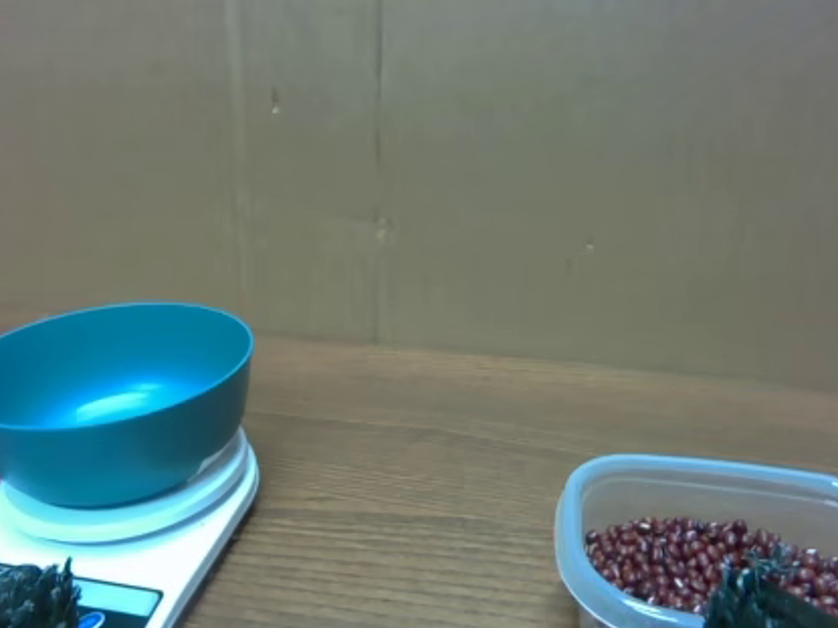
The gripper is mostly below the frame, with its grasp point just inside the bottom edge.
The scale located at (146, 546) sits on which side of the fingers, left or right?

Going by the photo, left.

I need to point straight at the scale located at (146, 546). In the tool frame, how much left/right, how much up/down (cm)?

To center the scale located at (146, 546) on the tool axis, the gripper moves 13 cm to the left and 16 cm down.

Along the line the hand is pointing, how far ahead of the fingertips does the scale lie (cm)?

It's 20 cm.

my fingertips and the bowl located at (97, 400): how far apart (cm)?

The fingertips are 40 cm from the bowl located at (97, 400).

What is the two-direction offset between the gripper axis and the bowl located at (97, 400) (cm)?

The sideways and vertical offset from the gripper's axis to the bowl located at (97, 400) is 20 cm to the left and 14 cm down.

